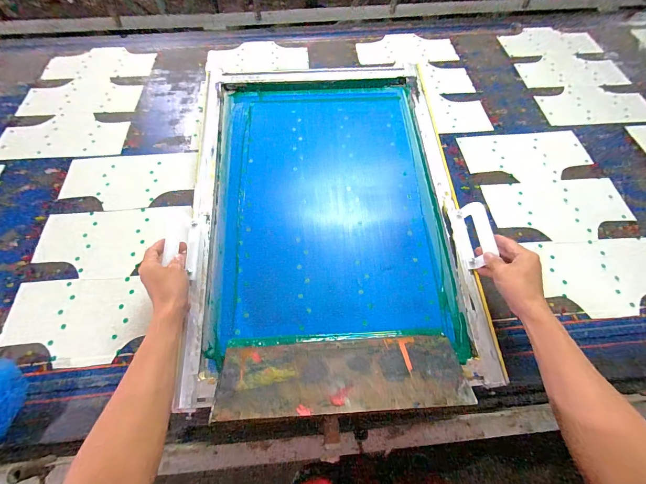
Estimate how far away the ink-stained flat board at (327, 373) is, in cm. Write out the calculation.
Opposite edges: (216, 386), (462, 369)
Real size ≈ 37.5 cm
Size in the image = √((462 - 216)² + (386 - 369)²) = 247 px
Focal length ≈ 300 px
Distance = focal length · real size / size in the image = 300 · 37.5 / 247 = 45.5 cm
